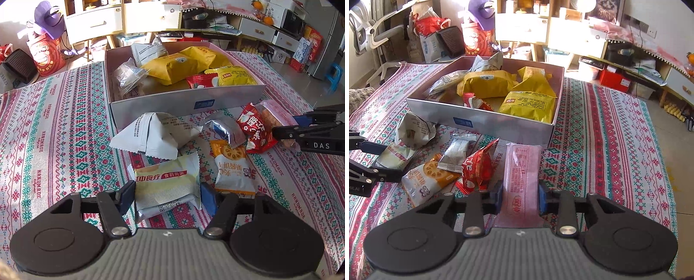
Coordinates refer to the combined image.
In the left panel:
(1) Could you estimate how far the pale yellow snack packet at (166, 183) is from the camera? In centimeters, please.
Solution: 14.9 cm.
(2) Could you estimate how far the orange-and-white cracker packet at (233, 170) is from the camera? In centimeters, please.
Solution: 16.4 cm.
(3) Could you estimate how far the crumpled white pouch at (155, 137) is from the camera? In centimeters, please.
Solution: 15.3 cm.
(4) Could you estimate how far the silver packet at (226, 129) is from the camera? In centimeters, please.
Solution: 19.3 cm.
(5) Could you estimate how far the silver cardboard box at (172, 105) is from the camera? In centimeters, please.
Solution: 20.2 cm.
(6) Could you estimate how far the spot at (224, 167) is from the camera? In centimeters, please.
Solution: 16.4 cm.
